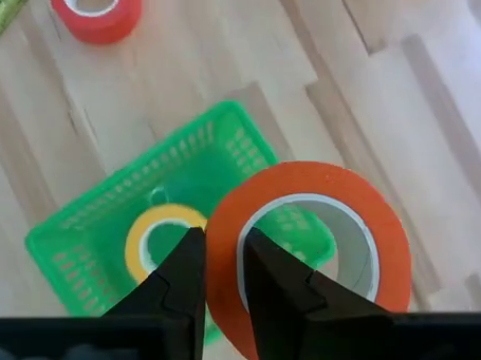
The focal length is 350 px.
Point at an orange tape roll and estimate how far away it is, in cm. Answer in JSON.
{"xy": [100, 26], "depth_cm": 24.1}
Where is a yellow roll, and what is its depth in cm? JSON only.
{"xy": [167, 214], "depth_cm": 23.7}
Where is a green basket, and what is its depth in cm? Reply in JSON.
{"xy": [216, 151], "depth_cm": 26.2}
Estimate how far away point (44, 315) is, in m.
0.268
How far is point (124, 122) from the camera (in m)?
0.266
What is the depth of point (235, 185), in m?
0.264
